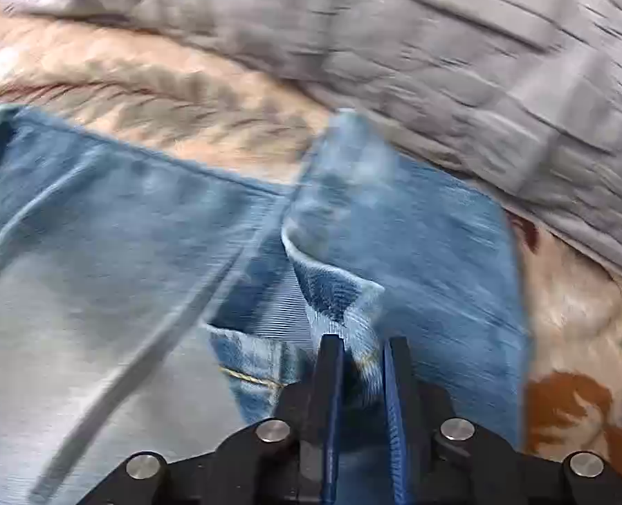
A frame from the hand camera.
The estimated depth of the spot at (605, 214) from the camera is 16.7 centimetres.
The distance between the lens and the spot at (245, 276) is 14.3 centimetres.
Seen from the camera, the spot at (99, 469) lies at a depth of 10.4 centimetres.
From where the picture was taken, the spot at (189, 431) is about 12.0 centimetres away.
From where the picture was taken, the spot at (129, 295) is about 13.2 centimetres away.
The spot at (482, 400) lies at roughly 13.2 centimetres from the camera.
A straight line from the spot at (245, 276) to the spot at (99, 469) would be 8.0 centimetres long.
